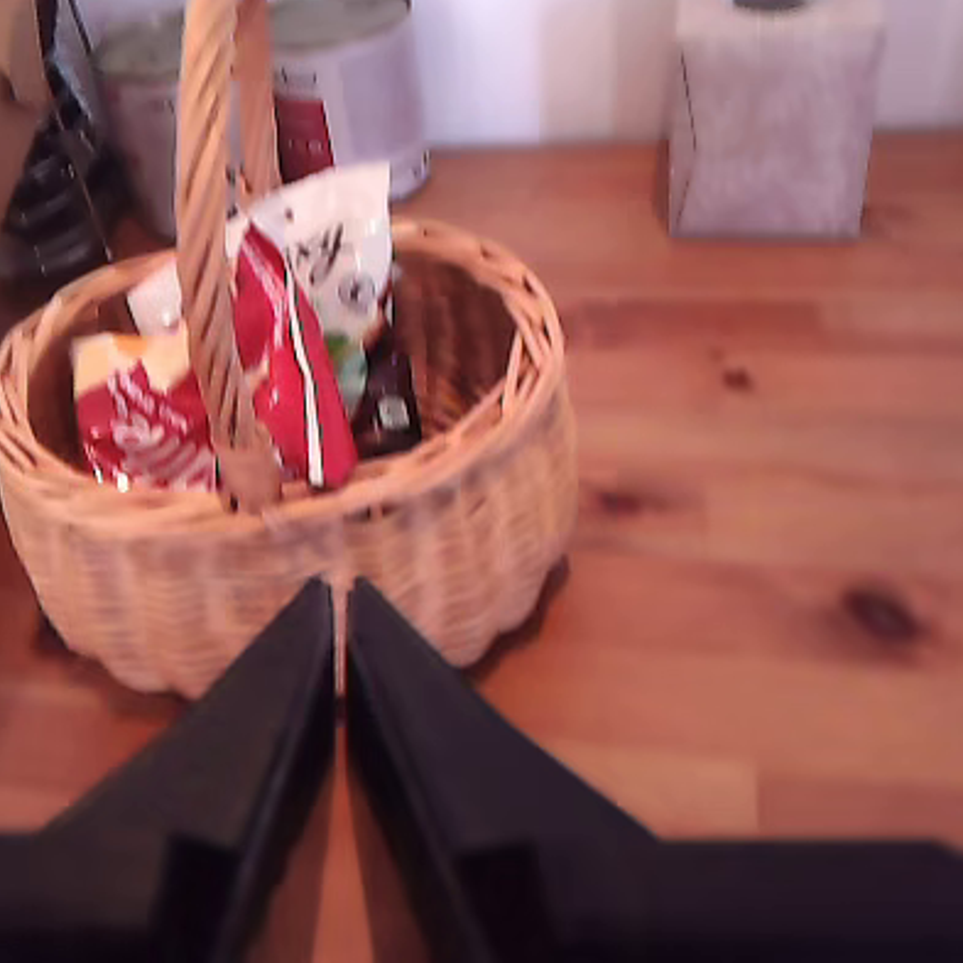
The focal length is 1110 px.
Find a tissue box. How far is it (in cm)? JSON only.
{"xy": [775, 82], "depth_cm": 55.3}
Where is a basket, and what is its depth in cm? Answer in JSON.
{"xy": [258, 525], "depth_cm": 33.4}
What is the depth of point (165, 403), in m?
0.395
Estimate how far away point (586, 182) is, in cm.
69.6
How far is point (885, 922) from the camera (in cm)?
5.2
